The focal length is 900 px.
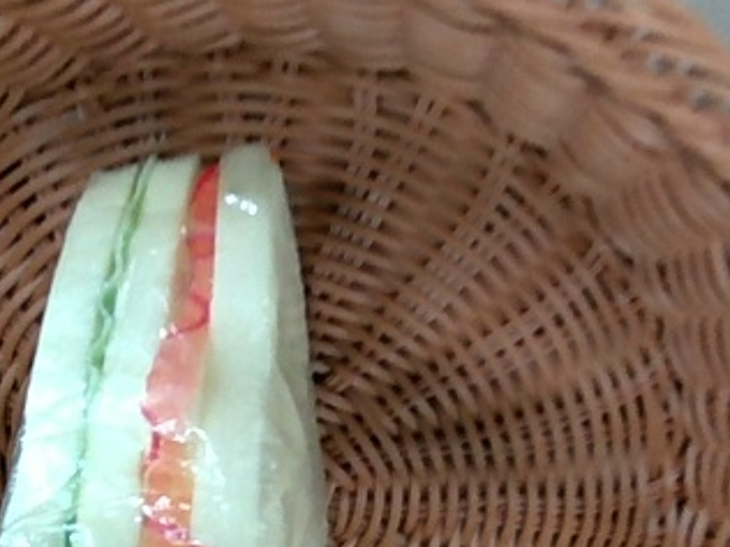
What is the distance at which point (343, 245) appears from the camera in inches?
8.48

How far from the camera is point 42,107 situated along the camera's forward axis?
214 mm

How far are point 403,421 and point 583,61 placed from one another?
0.108m

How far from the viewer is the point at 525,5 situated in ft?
0.514

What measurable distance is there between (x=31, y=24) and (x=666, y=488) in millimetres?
188

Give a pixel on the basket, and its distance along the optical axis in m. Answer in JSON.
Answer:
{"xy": [622, 303], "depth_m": 0.217}

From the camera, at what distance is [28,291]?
0.735 feet

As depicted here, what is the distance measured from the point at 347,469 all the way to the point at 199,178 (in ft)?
0.308

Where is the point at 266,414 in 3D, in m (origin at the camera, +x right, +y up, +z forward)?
(-0.018, -0.026, 0.164)

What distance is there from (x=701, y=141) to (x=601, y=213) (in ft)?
0.163

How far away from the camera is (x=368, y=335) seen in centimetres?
22.4

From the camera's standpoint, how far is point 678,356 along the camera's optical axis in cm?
21.6

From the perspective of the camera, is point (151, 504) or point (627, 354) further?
point (627, 354)

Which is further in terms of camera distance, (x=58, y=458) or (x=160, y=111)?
(x=160, y=111)

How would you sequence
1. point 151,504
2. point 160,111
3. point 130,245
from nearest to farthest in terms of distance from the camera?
point 151,504, point 130,245, point 160,111

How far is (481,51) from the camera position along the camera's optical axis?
0.585ft

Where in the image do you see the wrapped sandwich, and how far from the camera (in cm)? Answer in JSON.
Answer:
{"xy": [172, 534], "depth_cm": 15.4}

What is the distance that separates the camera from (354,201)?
0.697 feet

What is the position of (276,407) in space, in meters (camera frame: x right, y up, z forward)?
(-0.017, -0.025, 0.167)
